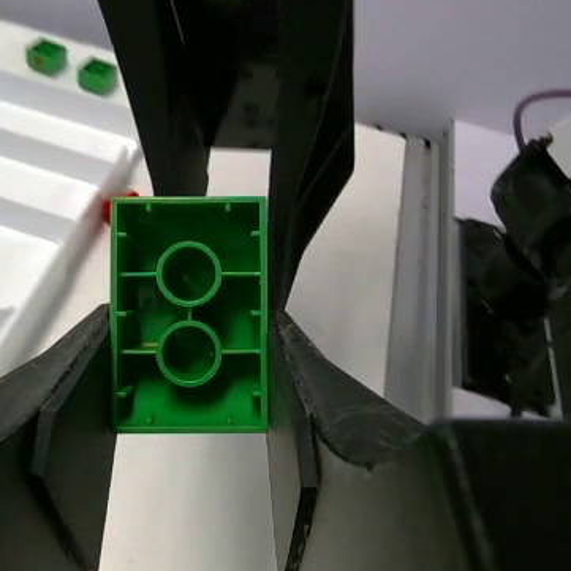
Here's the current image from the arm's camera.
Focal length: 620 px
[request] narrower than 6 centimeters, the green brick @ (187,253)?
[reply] yes
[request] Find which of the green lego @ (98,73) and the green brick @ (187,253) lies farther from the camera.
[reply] I'd go with the green lego.
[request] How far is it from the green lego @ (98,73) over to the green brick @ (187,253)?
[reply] It comes to 0.567 meters.
